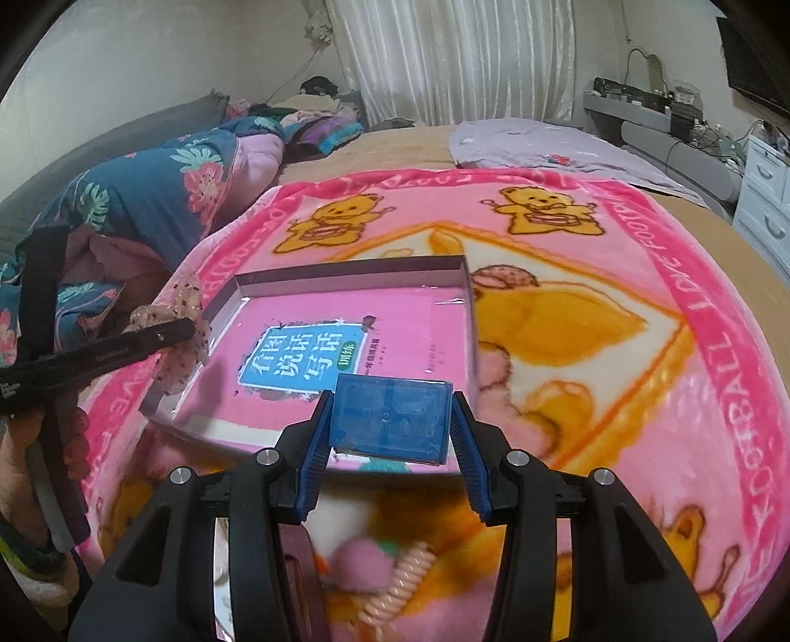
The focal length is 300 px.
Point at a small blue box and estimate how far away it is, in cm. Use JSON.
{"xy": [385, 418], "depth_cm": 10.0}
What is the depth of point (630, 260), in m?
0.313
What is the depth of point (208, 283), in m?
0.454
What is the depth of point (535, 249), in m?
0.362
